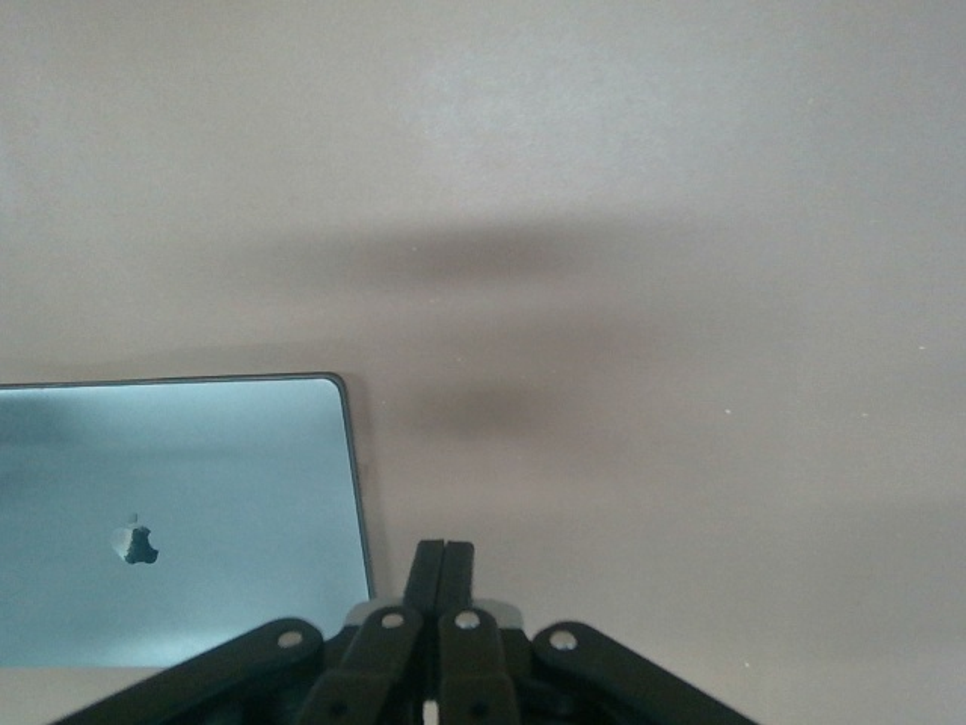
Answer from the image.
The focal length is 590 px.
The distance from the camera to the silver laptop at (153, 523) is 37.4 cm.
